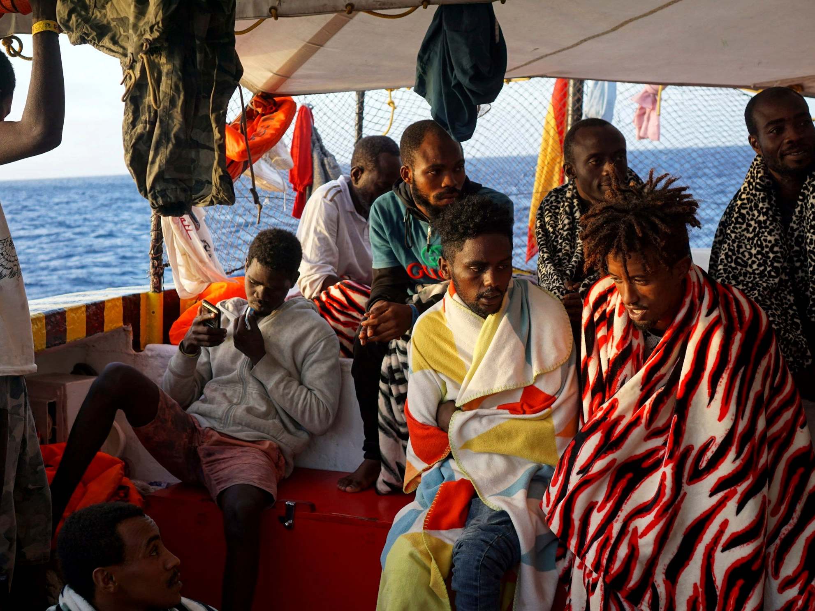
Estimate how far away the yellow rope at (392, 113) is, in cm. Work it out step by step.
Endpoints: (391, 88), (387, 135)
Physical size ≈ 32.6 cm
Apparent size = √((391 − 387)² + (135 − 88)²) = 47 px
Focal length ≈ 830 px
Distance from the camera = focal length × physical size ÷ apparent size = 830 × 32.6 ÷ 47 = 575.7 cm
